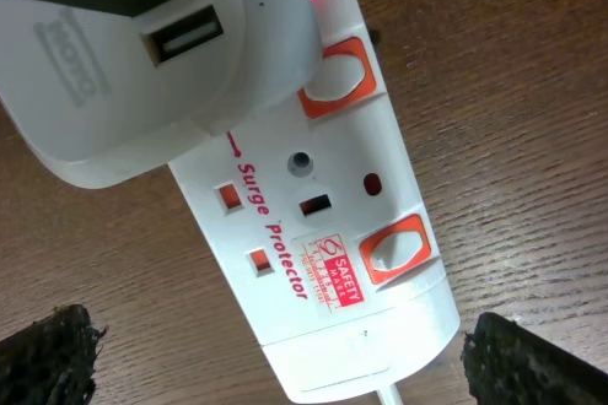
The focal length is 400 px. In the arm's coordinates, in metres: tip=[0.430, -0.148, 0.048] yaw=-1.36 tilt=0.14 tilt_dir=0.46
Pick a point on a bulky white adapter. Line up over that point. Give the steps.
Bulky white adapter: pixel (129, 63)
Where the gripper would land: (288, 271)
Offset right in the image ≈ -0.028 m
Offset up in the image ≈ 0.060 m
Image right, in the arm's axes = (cos(yaw), sin(yaw)) = (cos(-1.36), sin(-1.36)) = (0.209, -0.978)
Image up, in the arm's axes = (-sin(yaw), cos(yaw)) = (0.978, 0.209)
Move = offset right × image right + offset up × image up = -0.028 × (0.209, -0.978) + 0.060 × (0.978, 0.209) = (0.053, 0.040) m
Goal = tip + move = (0.430, -0.148) + (0.053, 0.040) = (0.483, -0.108) m
Distance to move = √(0.053² + 0.040²) = 0.066 m
Lined up before the move (within 0.02 m)? 0.066 ≥ 0.02, so no
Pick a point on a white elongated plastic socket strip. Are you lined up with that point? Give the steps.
White elongated plastic socket strip: pixel (313, 246)
Where the gripper would land: (288, 271)
Offset right in the image ≈ 0.007 m
Offset up in the image ≈ 0.009 m
Image right, in the arm's axes = (cos(yaw), sin(yaw)) = (cos(-1.36), sin(-1.36)) = (0.209, -0.978)
Image up, in the arm's axes = (-sin(yaw), cos(yaw)) = (0.978, 0.209)
Move = offset right × image right + offset up × image up = 0.007 × (0.209, -0.978) + 0.009 × (0.978, 0.209) = (0.010, -0.005) m
Goal = tip + move = (0.430, -0.148) + (0.010, -0.005) = (0.440, -0.153) m
Distance to move = √(0.010² + (-0.005)²) = 0.011 m
Lined up (within 0.02 m)? 0.011 < 0.02, so yes
